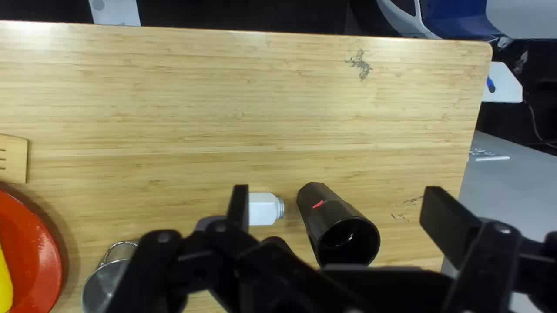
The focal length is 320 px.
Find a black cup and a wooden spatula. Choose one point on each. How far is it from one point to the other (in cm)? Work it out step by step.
Black cup: at (343, 234), depth ≈ 40.4 cm
Wooden spatula: at (14, 144), depth ≈ 38.0 cm
Offset in the image plane ≈ 41.1 cm
Depth offset = 40.4 - 38.0 = 2.4 cm
Straight-line distance = √(offset in the image plane² + depth offset²) = √(41.1² + 2.4²) = 41.2 cm
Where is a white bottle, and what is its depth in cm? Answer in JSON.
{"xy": [266, 203], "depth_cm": 43.8}
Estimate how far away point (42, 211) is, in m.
0.415
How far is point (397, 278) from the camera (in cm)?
9.2
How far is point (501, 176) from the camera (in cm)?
81.3
